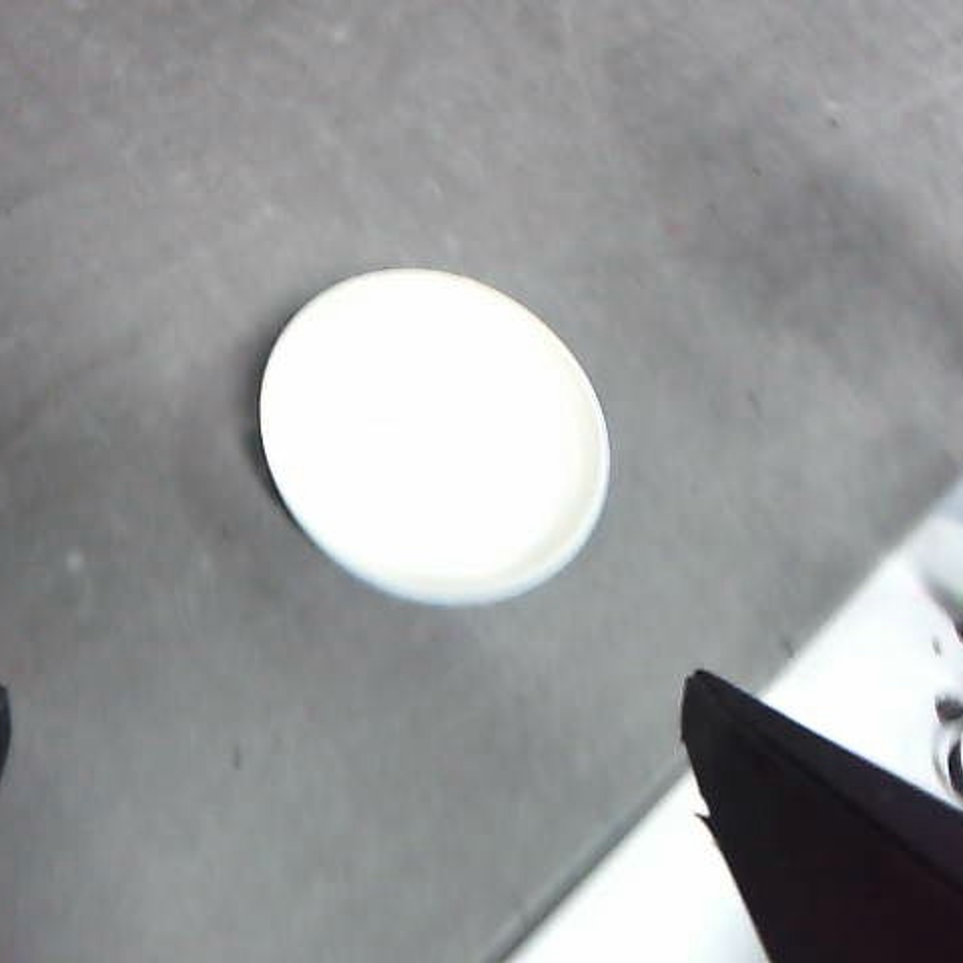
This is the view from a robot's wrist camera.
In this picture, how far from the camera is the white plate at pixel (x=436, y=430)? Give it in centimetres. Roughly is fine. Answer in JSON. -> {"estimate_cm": 53}
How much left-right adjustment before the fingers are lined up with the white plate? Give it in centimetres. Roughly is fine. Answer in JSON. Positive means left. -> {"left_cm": -5}
